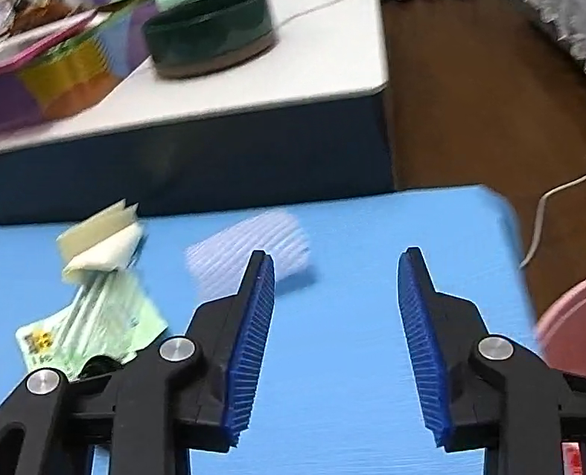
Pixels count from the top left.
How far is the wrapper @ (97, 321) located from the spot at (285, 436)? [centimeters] Roughly 18 centimeters
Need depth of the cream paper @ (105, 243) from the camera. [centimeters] Roughly 38 centimeters
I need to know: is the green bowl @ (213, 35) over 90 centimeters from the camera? No
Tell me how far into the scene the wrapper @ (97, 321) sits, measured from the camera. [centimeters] Roughly 34 centimeters
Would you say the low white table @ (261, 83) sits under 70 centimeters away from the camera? Yes
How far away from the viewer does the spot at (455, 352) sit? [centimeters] Roughly 8 centimeters
